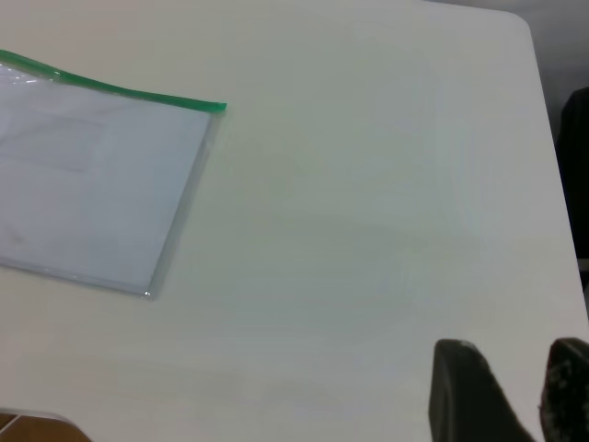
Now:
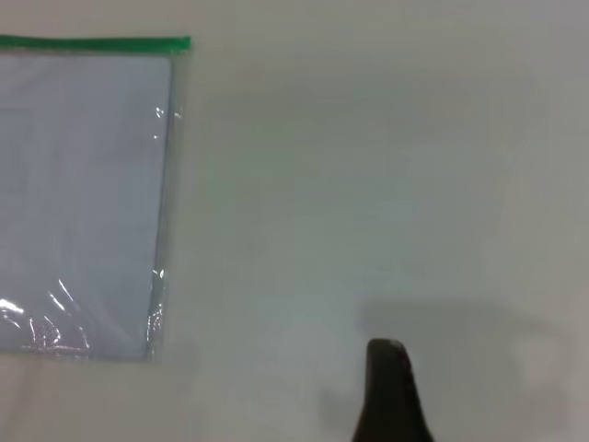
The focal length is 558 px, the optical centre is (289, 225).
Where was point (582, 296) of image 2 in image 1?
[474, 307]
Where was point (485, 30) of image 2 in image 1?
[421, 139]
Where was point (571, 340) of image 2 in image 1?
[465, 335]
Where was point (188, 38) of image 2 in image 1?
[225, 104]
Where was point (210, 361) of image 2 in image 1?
[195, 306]
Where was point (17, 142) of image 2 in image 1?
[88, 142]
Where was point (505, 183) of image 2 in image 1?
[427, 227]
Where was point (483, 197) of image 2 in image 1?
[411, 233]
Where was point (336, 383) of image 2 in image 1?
[288, 337]
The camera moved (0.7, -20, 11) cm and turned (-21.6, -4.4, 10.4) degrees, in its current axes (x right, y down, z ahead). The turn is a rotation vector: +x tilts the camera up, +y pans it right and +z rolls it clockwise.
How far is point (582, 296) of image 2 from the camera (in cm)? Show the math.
In image 1: (474, 307)
Lens distortion: small
Corrected for the turn = (474, 307) rotated by (21.6, 4.4, -10.4) degrees = (522, 52)
Disparity in y = 52 - 296 = -244 px
Pixels from centre = 52 - 225 = -173 px
Depth = (focal length · move down - pixels from centre · move ahead) / disparity = (558 · (-20) - (-173) · 11) / (-244) = (-11160 - (-1903)) / (-244) = -9257 / (-244) = 37.9 cm
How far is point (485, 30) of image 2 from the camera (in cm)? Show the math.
In image 1: (421, 139)
Lens distortion: small
Corrected for the turn = (421, 139) rotated by (21.6, 4.4, -10.4) degrees = (450, -139)
Disparity in y = -139 - 30 = -169 px
Pixels from centre = -139 - 225 = -364 px
Depth = (focal length · move down - pixels from centre · move ahead) / disparity = (558 · (-20) - (-364) · 11) / (-169) = (-11160 - (-4004)) / (-169) = -7156 / (-169) = 42.3 cm
